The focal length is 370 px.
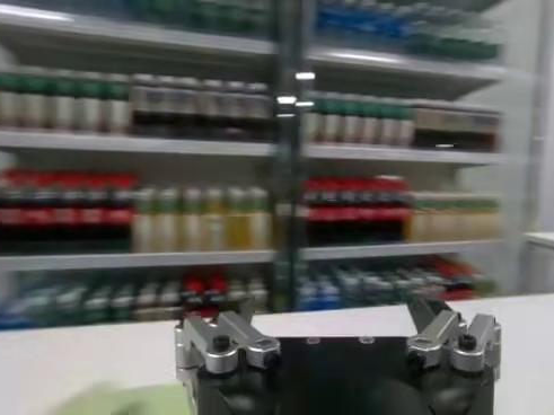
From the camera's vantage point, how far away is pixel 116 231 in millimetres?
1130

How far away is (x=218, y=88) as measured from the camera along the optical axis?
1175 millimetres

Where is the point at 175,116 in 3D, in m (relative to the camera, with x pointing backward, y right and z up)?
(-1.153, -0.303, 0.274)

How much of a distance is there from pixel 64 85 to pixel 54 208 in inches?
13.55

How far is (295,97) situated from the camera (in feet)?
3.584

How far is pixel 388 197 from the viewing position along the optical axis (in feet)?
4.233

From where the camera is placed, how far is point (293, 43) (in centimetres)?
108.5

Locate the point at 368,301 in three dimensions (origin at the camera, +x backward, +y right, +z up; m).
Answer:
(-1.262, 0.320, -0.328)

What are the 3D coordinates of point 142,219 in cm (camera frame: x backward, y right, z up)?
(-110.6, -38.3, -3.4)

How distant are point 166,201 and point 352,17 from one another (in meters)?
0.837

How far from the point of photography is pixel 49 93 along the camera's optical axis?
109.2 centimetres

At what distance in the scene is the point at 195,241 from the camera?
3.809 ft

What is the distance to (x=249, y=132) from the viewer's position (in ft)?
3.999

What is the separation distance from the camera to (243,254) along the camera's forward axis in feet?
3.805

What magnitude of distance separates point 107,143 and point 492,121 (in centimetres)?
132.2

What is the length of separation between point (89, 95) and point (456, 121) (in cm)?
121.1

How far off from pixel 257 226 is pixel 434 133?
2.420 ft

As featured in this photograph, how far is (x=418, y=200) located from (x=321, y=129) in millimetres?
444
